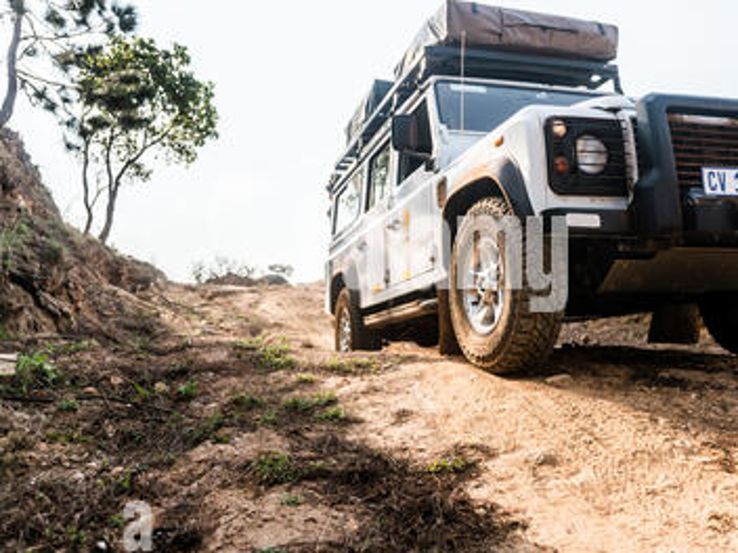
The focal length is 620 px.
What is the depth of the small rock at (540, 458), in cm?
228.5
